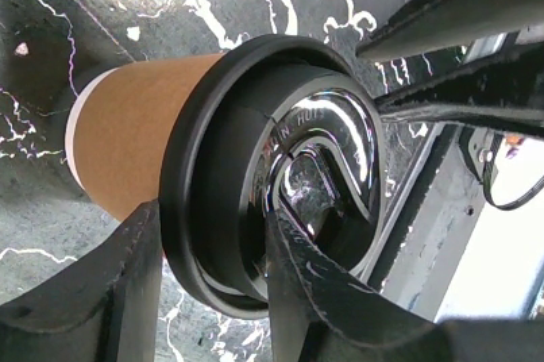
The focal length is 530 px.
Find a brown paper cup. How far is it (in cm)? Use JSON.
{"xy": [123, 114], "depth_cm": 17.1}
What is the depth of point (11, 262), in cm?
20.5
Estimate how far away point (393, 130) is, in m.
0.387
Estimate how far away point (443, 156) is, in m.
0.450
